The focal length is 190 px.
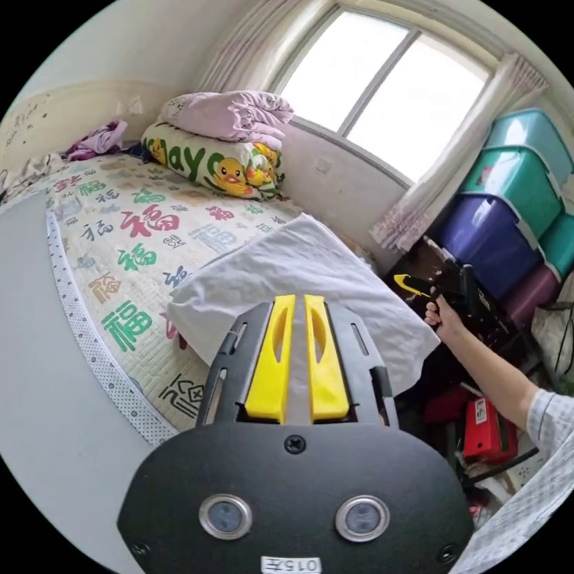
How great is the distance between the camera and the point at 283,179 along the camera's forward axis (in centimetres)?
158.1

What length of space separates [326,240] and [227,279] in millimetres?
256

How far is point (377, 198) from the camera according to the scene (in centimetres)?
135.6

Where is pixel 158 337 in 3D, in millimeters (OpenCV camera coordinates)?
(-319, 121, 409)

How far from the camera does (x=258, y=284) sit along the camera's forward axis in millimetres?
367

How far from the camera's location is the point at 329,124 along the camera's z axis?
1425 mm

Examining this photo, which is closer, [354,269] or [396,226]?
[354,269]

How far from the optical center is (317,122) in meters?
1.438

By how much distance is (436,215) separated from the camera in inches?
39.64

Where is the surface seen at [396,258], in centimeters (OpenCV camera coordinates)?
(93.1, -24.7, 147.0)

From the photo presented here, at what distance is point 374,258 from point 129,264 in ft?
5.441

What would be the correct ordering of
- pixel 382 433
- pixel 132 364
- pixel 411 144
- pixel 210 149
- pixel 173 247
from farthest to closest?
pixel 411 144, pixel 210 149, pixel 173 247, pixel 132 364, pixel 382 433

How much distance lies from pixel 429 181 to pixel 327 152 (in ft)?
2.735

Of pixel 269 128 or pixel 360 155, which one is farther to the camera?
pixel 360 155

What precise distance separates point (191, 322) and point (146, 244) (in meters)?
0.523

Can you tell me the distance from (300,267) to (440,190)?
4.395 ft

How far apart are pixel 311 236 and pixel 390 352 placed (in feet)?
1.049

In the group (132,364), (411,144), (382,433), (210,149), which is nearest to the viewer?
(382,433)

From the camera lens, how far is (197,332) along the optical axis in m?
0.278

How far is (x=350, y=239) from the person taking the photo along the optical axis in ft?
5.199

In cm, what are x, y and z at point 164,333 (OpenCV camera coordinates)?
(-30.9, 11.2, 42.4)

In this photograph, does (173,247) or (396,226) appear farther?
(396,226)

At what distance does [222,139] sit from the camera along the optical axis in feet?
3.060
